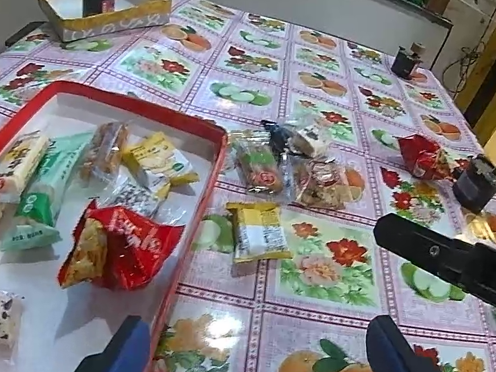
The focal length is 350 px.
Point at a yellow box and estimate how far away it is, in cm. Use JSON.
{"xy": [118, 24], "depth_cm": 41.9}
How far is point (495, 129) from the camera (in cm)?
118.9
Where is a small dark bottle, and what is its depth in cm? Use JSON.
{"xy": [407, 60], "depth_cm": 64.6}
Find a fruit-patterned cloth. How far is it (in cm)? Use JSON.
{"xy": [317, 288], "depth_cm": 27.9}
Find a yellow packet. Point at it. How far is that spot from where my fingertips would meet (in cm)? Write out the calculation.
Where the fingertips would meet: at (256, 323), depth ≈ 13.1 cm
Yellow packet: at (258, 231), depth ≈ 28.5 cm
Forward = object depth − fingertip depth = 28.5 − 13.1 = 15.4 cm
Right of the fingertips ≈ 0.2 cm
Down from the fingertips ≈ -3.5 cm
Straight-line distance = √(forward² + right² + down²) = √(15.4² + 0.2² + (-3.5)²) = 15.8 cm
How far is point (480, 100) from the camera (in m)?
1.271
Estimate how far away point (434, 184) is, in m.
0.426
